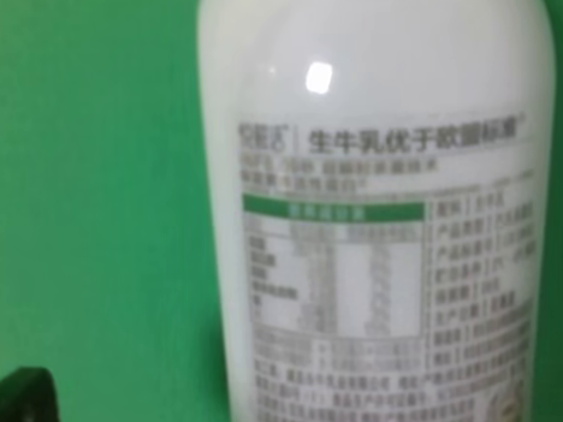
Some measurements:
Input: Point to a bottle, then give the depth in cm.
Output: (378,220), 10.0cm
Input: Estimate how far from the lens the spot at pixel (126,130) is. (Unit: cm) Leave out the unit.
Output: 16.0
